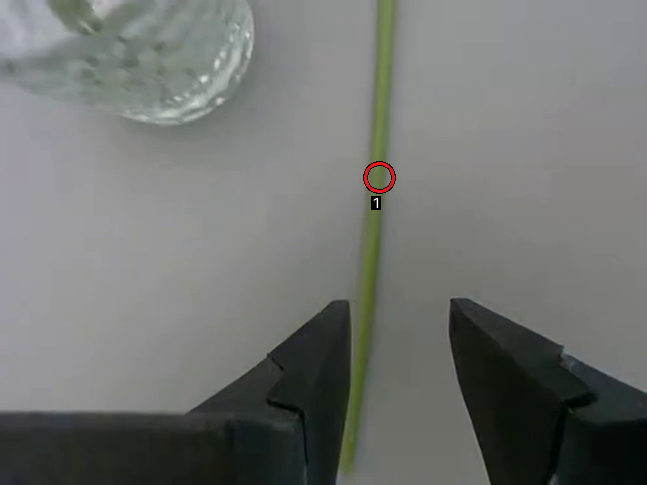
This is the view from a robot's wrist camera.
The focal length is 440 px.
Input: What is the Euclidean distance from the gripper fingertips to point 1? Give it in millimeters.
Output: 55 millimetres
